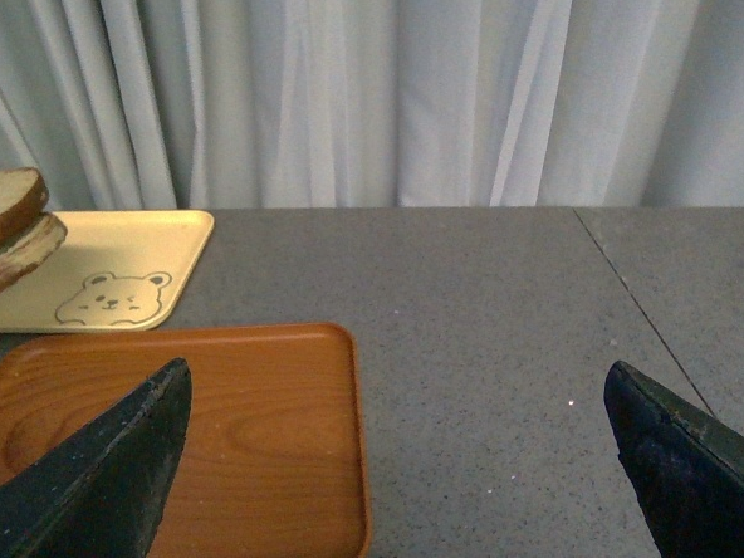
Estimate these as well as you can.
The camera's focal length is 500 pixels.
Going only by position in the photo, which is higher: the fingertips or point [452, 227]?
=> Point [452, 227]
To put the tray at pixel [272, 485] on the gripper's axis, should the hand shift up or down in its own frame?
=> Down
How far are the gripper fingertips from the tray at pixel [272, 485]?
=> Approx. 281 millimetres
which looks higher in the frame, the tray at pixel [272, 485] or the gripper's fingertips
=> The gripper's fingertips
